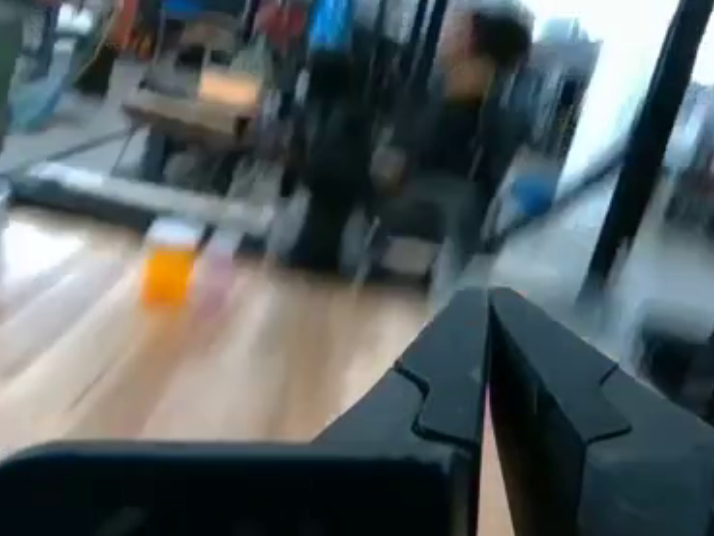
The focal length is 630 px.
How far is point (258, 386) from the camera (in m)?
0.50
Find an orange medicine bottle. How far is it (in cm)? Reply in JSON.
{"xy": [173, 237], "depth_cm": 58.6}
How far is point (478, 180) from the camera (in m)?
0.66
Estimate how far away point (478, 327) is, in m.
0.09
